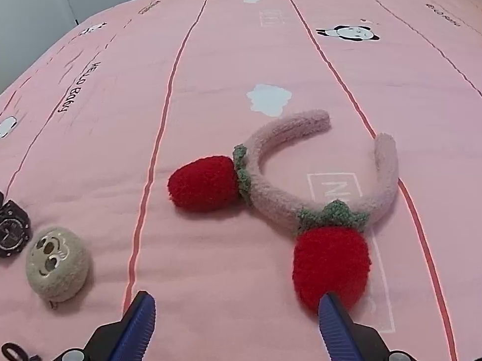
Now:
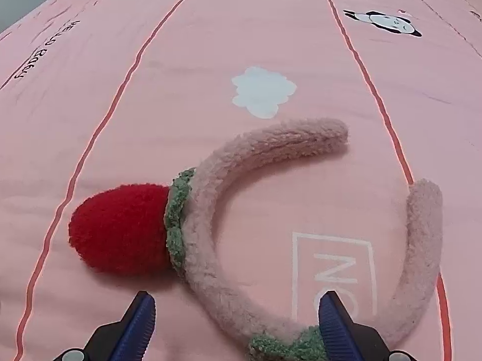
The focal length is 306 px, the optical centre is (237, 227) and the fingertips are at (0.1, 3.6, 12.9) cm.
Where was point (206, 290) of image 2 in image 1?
[267, 194]
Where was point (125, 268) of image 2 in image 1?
[213, 200]
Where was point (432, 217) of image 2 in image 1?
[388, 149]
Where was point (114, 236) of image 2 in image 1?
[204, 181]
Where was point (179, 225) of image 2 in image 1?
[244, 167]
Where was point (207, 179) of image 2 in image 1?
[252, 148]
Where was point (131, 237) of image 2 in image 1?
[215, 179]
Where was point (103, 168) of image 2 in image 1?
[172, 159]
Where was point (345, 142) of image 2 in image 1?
[329, 123]
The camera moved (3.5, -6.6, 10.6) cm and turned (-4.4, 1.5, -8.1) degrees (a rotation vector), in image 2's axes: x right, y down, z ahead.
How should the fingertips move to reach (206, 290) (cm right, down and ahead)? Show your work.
Match in image 1: (267, 194)
Lens distortion: small
With the camera's turn undone = (267, 194) rotated by (4.4, -1.5, 8.1) degrees = (265, 174)
Parallax in y = 174 - 290 = -116 px
Pixels from centre = 174 - 227 = -53 px
Depth = (focal length × move down - pixels from centre × move ahead) / parallax = (306 × (-6.6) - (-53) × 10.6) / (-116) = (-2019.6 - (-561.8)) / (-116) = -1457.8 / (-116) = 12.6 cm
Right of the camera = (x - centre x) × depth / focal length = (206 - 237) × 12.6 / 306 = -1.3 cm
Down from the camera = (y - centre y) × depth / focal length = (290 - 227) × 12.6 / 306 = 2.6 cm
Offset = (right, down, depth) - fingertips = (-1.3, 2.6, 12.6) - (0.1, 3.6, 12.9) = (-1.4, -1.0, -0.3) cm
Would closing now pinch that exact spot? maybe
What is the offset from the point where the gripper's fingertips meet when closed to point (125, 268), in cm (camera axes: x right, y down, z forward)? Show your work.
Match in image 1: (213, 200)
Lens distortion: small
With the camera's turn undone = (213, 200) rotated by (4.4, -1.5, 8.1) degrees = (210, 172)
Parallax in y = 172 - 268 = -96 px
Pixels from centre = 172 - 227 = -55 px
Depth = (focal length × move down - pixels from centre × move ahead) / parallax = (306 × (-6.6) - (-55) × 10.6) / (-96) = (-2019.6 - (-583)) / (-96) = -1436.6 / (-96) = 15.0 cm
Right of the camera ≈ -5.8 cm
Down from the camera ≈ 2.1 cm
Offset = (right, down, depth) - fingertips = (-5.8, 2.1, 15.0) - (0.1, 3.6, 12.9) = (-5.9, -1.5, 2.1) cm
Would closing now pinch that exact spot? no
